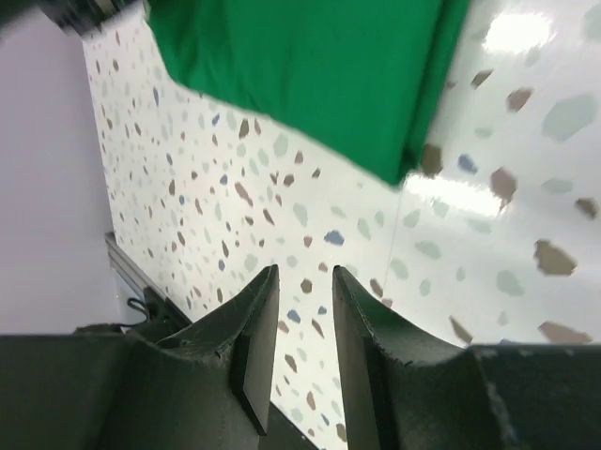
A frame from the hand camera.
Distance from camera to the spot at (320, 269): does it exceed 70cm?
Nope
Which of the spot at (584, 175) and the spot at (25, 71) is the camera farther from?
The spot at (25, 71), I'd say.
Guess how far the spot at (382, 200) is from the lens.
That's 23.5cm.
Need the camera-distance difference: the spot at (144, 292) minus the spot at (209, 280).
It's 17.7cm deeper.
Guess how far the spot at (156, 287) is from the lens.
Close to 60.5cm.
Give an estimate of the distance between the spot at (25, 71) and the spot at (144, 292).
Around 38.3cm.
